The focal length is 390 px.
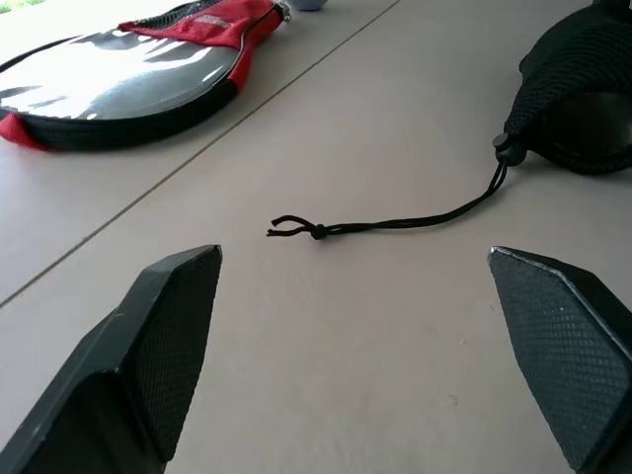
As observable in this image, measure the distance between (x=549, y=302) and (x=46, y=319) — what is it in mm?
176

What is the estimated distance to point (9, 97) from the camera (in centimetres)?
23.7

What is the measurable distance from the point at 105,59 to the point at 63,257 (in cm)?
18.7

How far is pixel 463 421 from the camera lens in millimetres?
124

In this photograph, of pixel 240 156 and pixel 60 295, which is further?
pixel 240 156

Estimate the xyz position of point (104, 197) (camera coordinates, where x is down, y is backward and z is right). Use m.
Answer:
(-0.022, -0.208, -0.115)

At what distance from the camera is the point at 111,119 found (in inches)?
9.00

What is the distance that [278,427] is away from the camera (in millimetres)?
125

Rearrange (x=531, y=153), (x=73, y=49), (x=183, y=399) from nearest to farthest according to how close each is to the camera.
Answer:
(x=183, y=399), (x=531, y=153), (x=73, y=49)

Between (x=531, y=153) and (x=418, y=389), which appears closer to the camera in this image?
(x=418, y=389)

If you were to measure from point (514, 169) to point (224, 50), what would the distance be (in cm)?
23.0

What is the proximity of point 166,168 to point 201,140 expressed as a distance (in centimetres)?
3.3

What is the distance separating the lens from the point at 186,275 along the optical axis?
0.255 feet

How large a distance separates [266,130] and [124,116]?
0.281ft

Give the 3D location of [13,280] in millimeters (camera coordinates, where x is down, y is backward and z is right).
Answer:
(19, -170, -135)

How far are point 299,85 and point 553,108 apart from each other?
17.5cm

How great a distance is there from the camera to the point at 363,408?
0.129 metres

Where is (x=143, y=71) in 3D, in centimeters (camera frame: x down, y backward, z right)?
(-12.2, -27.8, -12.6)

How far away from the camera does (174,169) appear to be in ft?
0.739

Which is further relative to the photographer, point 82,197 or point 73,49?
point 73,49

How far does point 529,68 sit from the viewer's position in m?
0.217

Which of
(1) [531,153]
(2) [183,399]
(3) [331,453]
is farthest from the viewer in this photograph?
(1) [531,153]

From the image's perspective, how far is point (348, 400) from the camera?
0.131m
